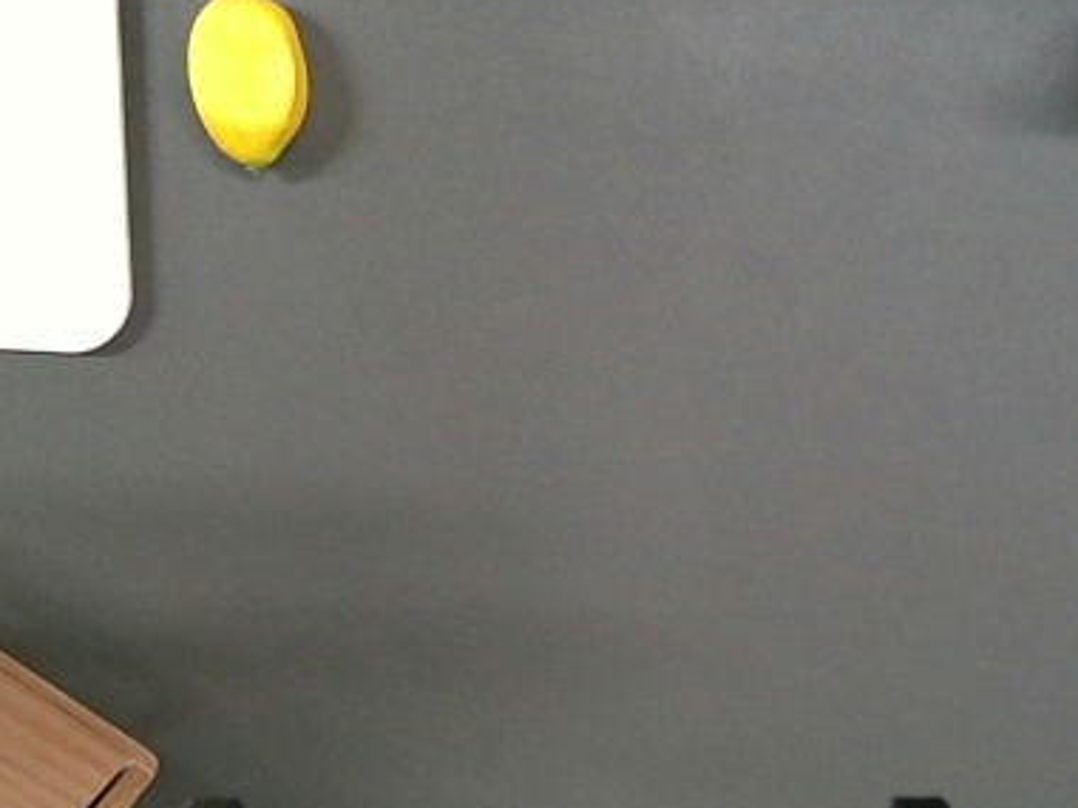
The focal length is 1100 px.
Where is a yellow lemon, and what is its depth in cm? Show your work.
Location: (251, 72)
Edge pixels: (195, 97), (305, 60)
Apparent span = sqrt((305 - 195)**2 + (97 - 60)**2) = 116 px
Real span ~ 5.7 cm
Distance from the camera = focal length * real span / apparent span = 1100 * 5.7 / 116 = 54.1 cm
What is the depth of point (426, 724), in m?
0.661
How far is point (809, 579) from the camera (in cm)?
64.3
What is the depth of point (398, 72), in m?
0.575
